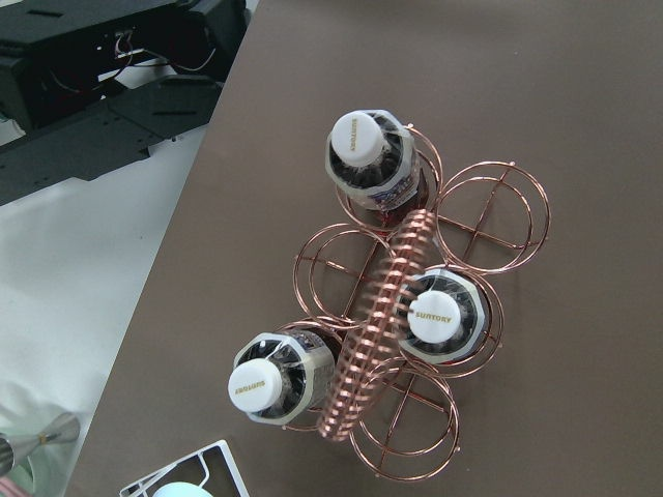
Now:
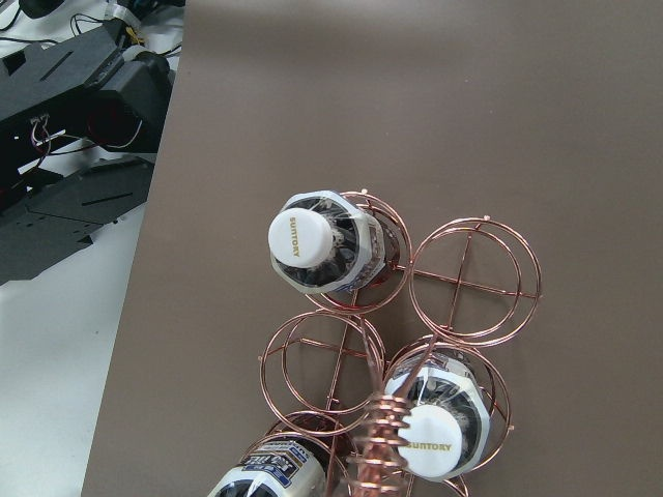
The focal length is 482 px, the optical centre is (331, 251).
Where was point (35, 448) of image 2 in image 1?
[70, 331]
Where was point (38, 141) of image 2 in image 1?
[121, 53]
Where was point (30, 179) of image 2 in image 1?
[107, 87]
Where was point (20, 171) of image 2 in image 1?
[99, 78]
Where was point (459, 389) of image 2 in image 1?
[464, 289]
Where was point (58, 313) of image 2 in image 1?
[109, 214]
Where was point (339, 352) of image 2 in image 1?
[358, 278]
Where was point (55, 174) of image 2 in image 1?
[127, 88]
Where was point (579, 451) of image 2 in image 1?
[557, 397]
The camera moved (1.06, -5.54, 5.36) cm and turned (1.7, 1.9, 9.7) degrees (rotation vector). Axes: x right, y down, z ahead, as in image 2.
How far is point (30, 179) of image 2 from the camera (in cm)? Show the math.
Same point in image 1: (107, 87)
Lens distortion: small
Corrected for the turn = (107, 87) rotated by (-1.7, -1.9, -9.7) degrees = (66, 142)
Shift in y = 142 - 179 = -37 px
Pixels from centre = 142 - 251 = -109 px
Depth = (focal length * move down - pixels from centre * move ahead) / shift = (482 * (-5.54) - (-109) * 5.36) / (-37) = (-2670.28 - (-584.24)) / (-37) = -2086.04 / (-37) = 56.4 cm
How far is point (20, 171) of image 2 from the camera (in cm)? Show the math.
Same point in image 1: (99, 78)
Lens distortion: small
Corrected for the turn = (99, 78) rotated by (-1.7, -1.9, -9.7) degrees = (56, 134)
Shift in y = 134 - 171 = -37 px
Pixels from centre = 134 - 251 = -117 px
Depth = (focal length * move down - pixels from centre * move ahead) / shift = (482 * (-5.54) - (-117) * 5.36) / (-37) = (-2670.28 - (-627.12)) / (-37) = -2043.16 / (-37) = 55.2 cm
